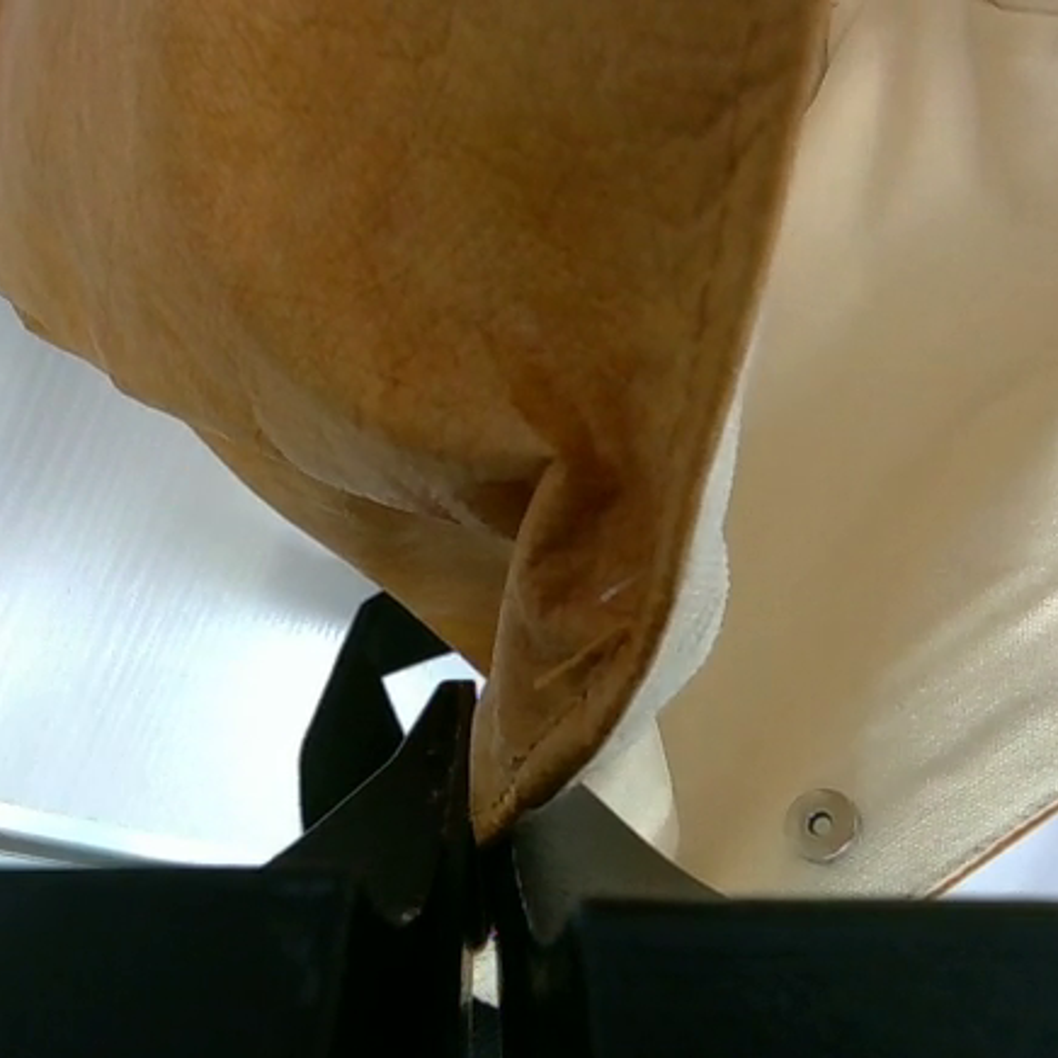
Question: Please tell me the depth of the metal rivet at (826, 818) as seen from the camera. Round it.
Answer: That's 19 cm.

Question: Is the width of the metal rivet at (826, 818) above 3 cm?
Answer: Nope

